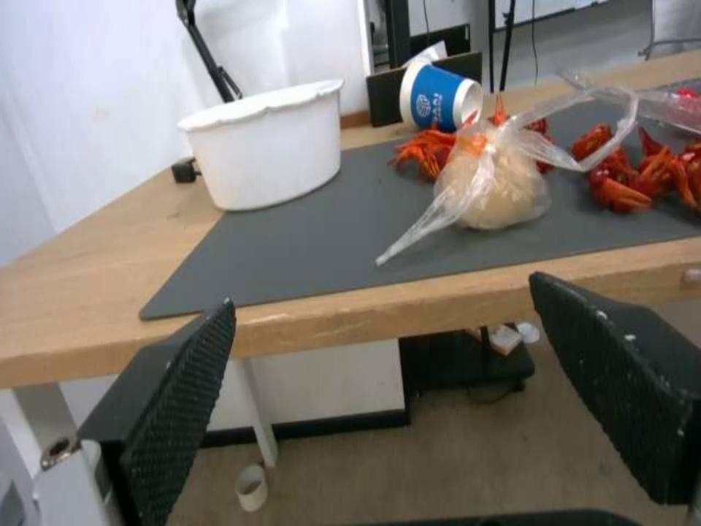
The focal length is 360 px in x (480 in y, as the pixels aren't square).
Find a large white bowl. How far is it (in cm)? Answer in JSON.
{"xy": [266, 148], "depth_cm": 41.3}
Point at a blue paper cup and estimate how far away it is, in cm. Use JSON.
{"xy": [437, 97], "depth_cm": 55.6}
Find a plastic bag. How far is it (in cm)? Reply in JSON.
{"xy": [490, 187], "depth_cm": 26.2}
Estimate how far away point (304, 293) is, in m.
0.271
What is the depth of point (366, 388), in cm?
110.7
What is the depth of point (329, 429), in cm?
116.8
